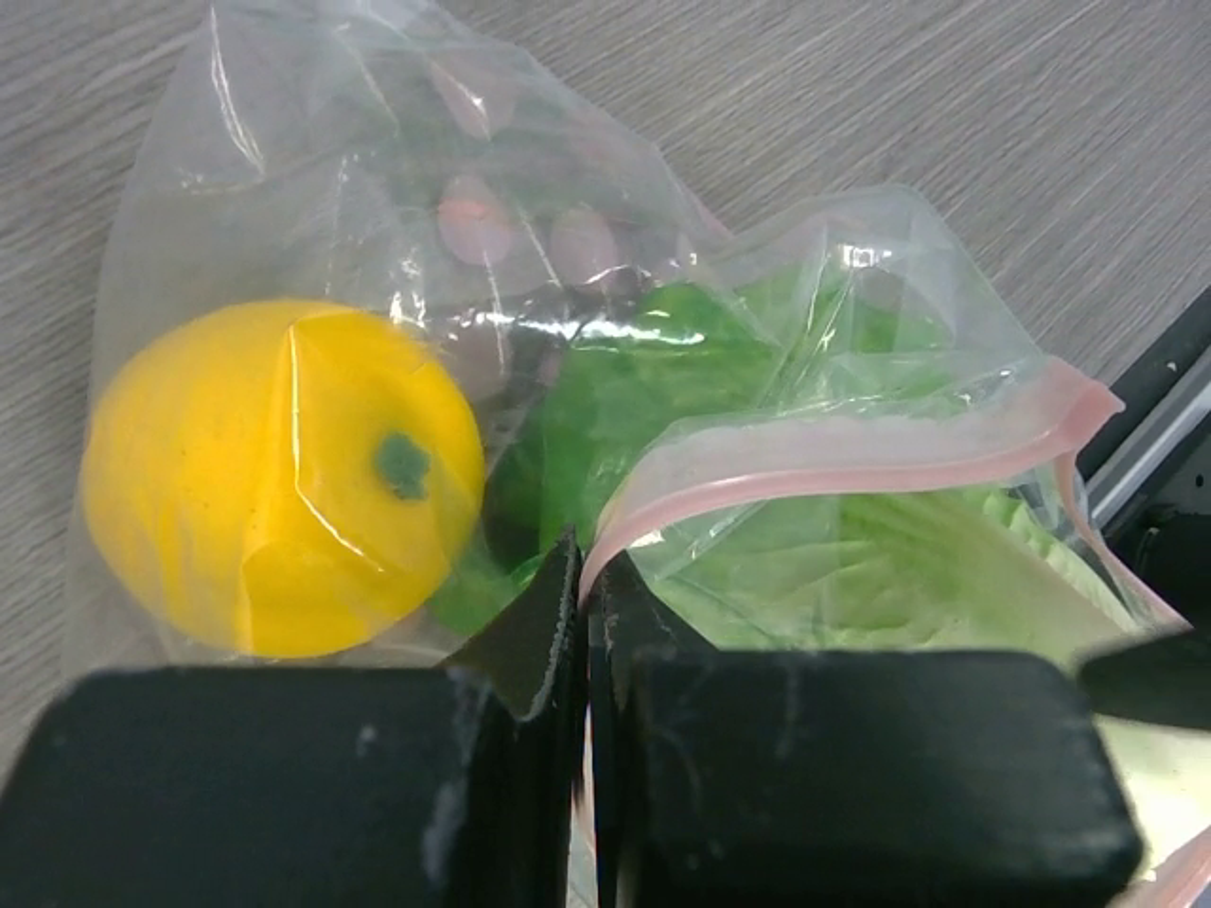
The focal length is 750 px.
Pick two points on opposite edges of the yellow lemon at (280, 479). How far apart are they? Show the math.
Real size ≈ 8.2 cm
Edges: (82, 479), (483, 479)
Apparent size = 483 − 82 = 401 px
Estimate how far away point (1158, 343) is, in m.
0.37
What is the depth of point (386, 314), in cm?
20.6
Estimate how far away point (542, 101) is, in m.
0.23
